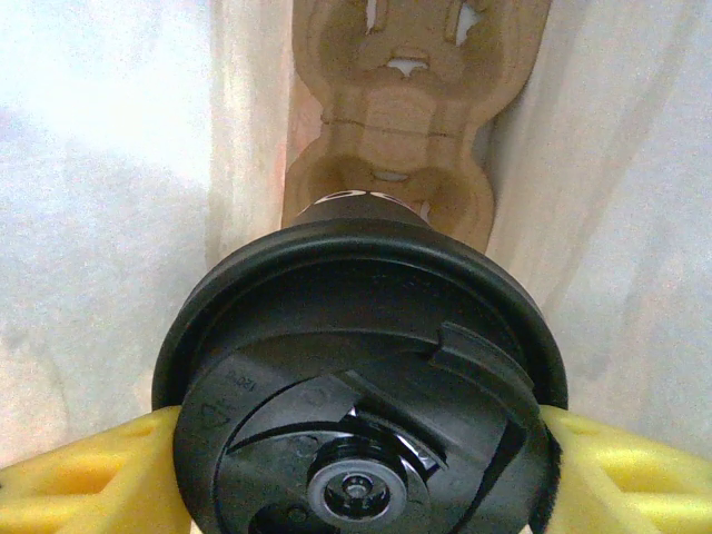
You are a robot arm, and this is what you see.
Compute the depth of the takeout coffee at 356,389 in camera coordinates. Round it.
Close to 0.07 m.
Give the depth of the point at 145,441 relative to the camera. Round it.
Around 0.08 m.
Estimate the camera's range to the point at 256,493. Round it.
0.08 m or so.
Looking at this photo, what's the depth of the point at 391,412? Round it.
The depth is 0.07 m.
